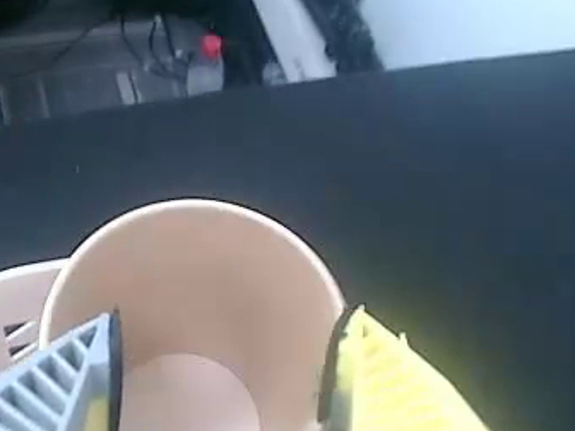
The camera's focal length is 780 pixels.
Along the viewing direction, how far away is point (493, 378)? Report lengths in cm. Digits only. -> 40.3
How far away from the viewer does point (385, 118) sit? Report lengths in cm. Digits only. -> 48.0
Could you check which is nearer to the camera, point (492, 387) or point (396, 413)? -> point (396, 413)
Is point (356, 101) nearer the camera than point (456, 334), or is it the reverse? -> point (456, 334)
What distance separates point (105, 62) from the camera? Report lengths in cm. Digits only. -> 124.8
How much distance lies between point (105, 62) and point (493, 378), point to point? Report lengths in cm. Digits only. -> 99.2
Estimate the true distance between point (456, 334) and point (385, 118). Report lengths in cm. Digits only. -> 13.9
